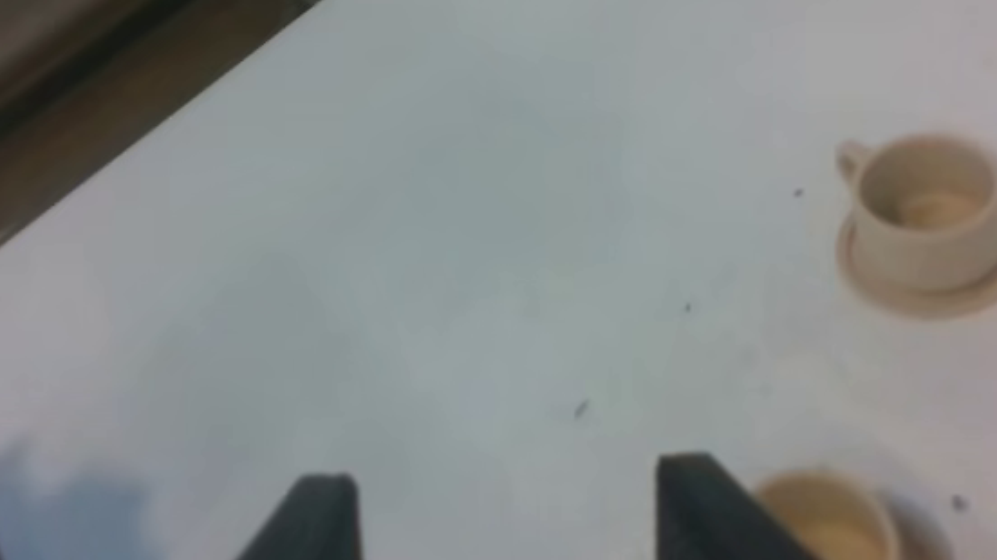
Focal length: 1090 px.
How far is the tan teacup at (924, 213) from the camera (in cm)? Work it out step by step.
Real size ≈ 6.3 cm
Endpoints: (918, 135), (931, 292)
Size in the image = √((931 − 918)² + (292 − 135)²) = 158 px
Depth = focal length × real size ÷ size in the image = 1090 × 6.3 ÷ 158 = 43.5 cm
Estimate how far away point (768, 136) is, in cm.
53.9
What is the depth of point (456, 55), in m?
0.690
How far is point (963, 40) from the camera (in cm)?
53.1
